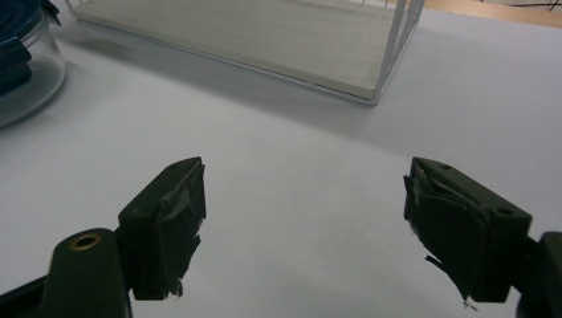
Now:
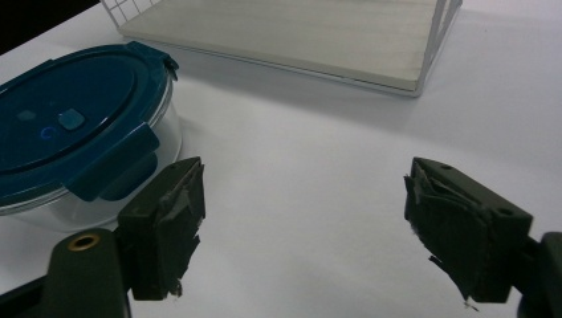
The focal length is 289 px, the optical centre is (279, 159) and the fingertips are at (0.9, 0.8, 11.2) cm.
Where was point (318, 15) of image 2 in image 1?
[283, 17]
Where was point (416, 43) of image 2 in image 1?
[375, 54]
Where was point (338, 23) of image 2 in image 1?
[302, 27]
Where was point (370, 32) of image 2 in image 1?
[332, 39]
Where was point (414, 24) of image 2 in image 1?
[373, 36]
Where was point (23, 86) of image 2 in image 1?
out of view
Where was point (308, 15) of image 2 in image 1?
[272, 16]
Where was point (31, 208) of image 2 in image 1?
out of view
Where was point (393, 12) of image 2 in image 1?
[354, 22]
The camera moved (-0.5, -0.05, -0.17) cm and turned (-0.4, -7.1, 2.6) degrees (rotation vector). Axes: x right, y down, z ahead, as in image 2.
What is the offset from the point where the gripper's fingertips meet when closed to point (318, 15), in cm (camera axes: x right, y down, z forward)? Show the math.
Same point in image 1: (283, 17)
Lens distortion: small
With the camera's turn undone = (283, 17) rotated by (0.4, 7.1, -2.6) degrees = (313, 12)
Disparity in x = 313 - 318 = -5 px, too small to triangulate
Depth by eye ≈ 31.3 cm
Right of the camera ≈ 4.3 cm
Down from the camera ≈ -15.8 cm
From the fingertips = (right, down, depth) - fingertips = (4.3, -15.8, 31.3) - (0.9, 0.8, 11.2) = (3.4, -16.6, 20.1) cm
Is that point where the fingertips would close? no
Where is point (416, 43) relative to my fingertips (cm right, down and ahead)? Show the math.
Same point in image 1: (375, 54)
Lens distortion: small
With the camera's turn undone = (375, 54) rotated by (0.4, 7.1, -2.6) degrees = (412, 41)
Disparity in x = 412 - 416 = -4 px, too small to triangulate
Depth by eye ≈ 25.0 cm
Right of the camera ≈ 12.0 cm
Down from the camera ≈ -10.2 cm
From the fingertips = (right, down, depth) - fingertips = (12.0, -10.2, 25.0) - (0.9, 0.8, 11.2) = (11.1, -11.0, 13.8) cm
Is that point where the fingertips would close? no
